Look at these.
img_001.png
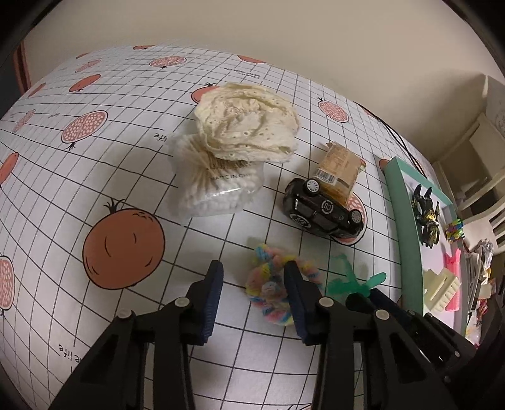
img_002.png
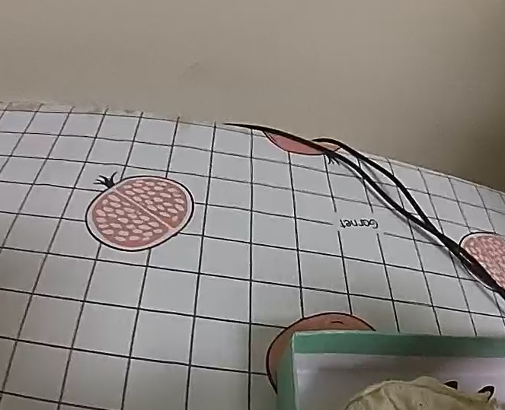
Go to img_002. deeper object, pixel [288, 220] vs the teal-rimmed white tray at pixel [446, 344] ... Pixel [288, 220].
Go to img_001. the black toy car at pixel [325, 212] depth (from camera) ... 0.14 metres.
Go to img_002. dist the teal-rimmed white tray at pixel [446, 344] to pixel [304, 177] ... 0.16 metres.
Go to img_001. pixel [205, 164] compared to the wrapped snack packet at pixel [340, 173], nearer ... Pixel [205, 164].
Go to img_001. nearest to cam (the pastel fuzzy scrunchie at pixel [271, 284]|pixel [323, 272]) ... The pastel fuzzy scrunchie at pixel [271, 284].
